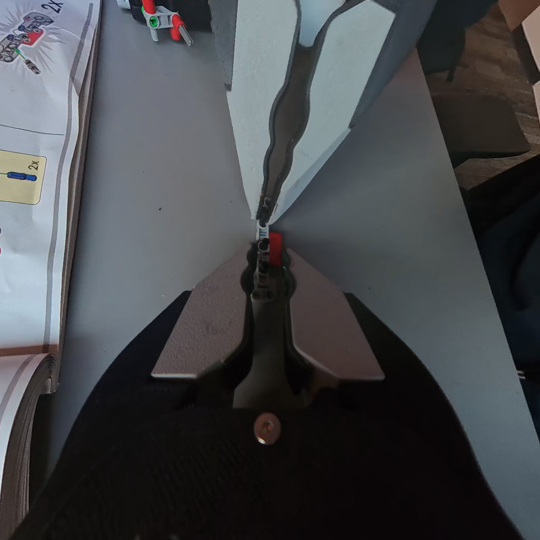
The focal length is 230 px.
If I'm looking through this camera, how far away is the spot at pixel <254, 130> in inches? 4.4in
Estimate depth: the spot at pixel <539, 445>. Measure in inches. 6.8in
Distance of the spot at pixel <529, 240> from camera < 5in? Nope
